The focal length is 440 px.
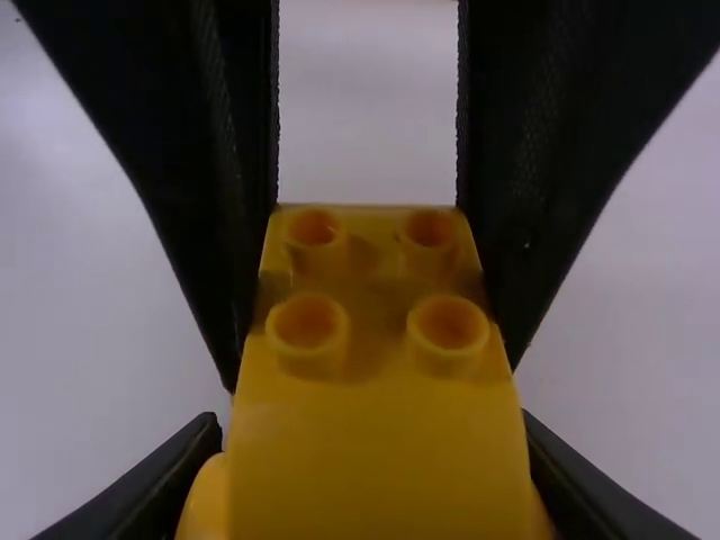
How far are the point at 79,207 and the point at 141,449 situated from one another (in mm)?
98

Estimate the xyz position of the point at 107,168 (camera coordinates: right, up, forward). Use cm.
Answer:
(-10.0, 4.2, 17.2)

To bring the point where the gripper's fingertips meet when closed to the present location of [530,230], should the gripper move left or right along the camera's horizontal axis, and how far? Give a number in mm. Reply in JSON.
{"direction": "right", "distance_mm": 18}

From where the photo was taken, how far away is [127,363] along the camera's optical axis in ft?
0.378

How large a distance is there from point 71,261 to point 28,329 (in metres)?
0.026

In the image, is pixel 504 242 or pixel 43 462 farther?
pixel 43 462

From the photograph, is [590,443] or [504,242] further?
[590,443]

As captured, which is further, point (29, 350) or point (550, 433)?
point (29, 350)

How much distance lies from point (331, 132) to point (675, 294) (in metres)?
0.144

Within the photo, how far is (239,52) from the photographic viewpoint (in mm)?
70

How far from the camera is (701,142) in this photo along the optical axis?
204mm

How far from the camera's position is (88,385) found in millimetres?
111

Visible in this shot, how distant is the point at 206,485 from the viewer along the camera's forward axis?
0.208ft

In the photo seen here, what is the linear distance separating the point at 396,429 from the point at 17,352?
114 millimetres

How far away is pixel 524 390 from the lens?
0.377ft

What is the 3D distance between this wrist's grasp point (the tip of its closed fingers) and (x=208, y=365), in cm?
4.8

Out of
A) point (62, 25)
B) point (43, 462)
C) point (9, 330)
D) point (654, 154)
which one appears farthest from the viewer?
point (654, 154)

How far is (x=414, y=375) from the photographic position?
56mm

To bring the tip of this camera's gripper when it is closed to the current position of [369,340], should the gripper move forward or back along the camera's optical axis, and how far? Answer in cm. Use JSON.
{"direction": "back", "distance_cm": 3.6}

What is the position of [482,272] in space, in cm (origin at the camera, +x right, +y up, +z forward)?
(1.8, 0.0, 6.5)

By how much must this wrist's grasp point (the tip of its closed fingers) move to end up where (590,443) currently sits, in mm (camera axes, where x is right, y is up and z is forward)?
(55, -6, 11)

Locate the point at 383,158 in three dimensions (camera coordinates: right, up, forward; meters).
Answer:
(0.009, 0.049, 0.183)

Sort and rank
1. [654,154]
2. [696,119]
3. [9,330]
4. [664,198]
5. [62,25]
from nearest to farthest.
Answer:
[62,25] < [9,330] < [664,198] < [654,154] < [696,119]

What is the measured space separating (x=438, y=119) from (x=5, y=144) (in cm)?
18.5

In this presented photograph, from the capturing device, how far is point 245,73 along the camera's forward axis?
0.236 ft

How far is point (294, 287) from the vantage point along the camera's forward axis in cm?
6.4

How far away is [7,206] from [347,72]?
0.166 m
